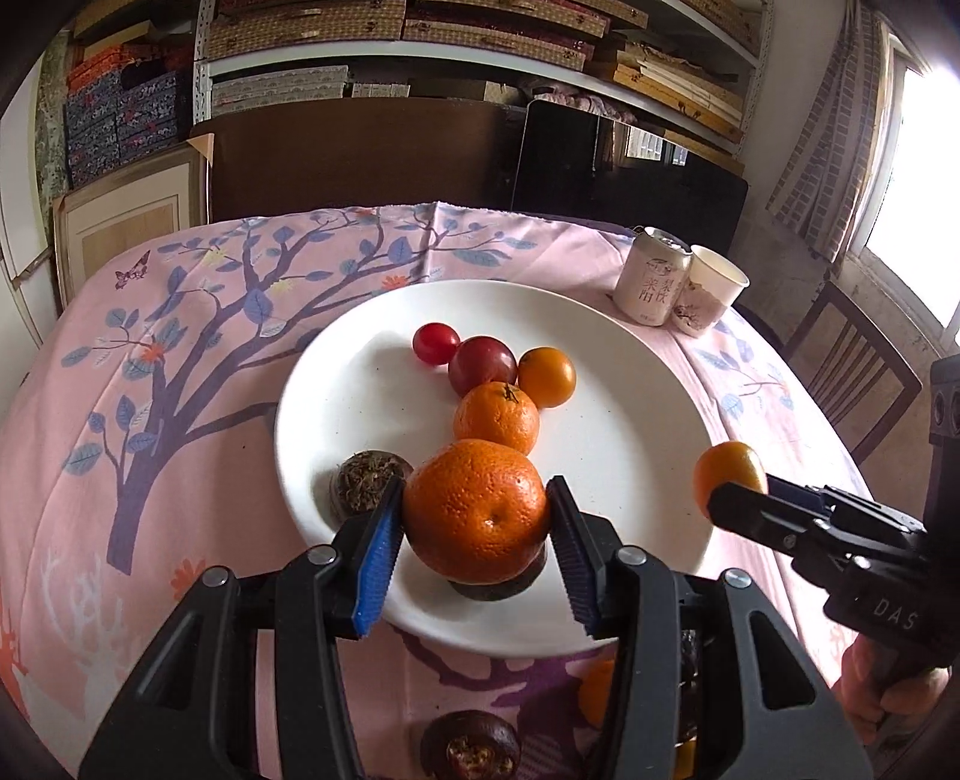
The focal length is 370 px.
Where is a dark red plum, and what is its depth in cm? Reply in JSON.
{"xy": [482, 365], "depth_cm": 20.6}
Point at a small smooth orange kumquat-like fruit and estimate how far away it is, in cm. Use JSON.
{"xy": [546, 377], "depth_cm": 21.1}
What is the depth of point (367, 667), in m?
0.123
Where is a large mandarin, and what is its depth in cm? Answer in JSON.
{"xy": [477, 510], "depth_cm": 9.6}
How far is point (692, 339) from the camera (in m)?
0.345
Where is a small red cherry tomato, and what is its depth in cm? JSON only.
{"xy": [436, 344], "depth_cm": 23.0}
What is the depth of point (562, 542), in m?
0.096
